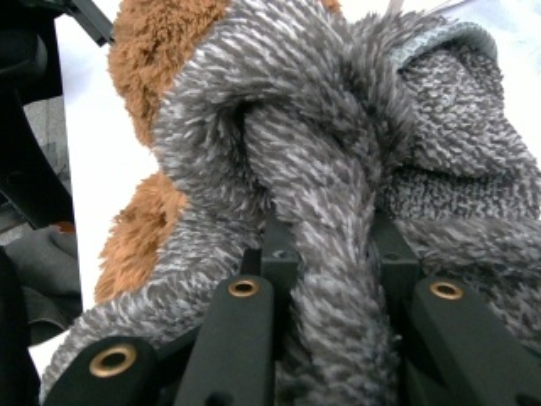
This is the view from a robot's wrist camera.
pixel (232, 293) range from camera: 70 mm
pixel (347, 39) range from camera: 79 mm
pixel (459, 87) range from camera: 89 mm
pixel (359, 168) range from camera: 84 mm
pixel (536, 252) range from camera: 78 mm
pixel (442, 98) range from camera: 88 mm
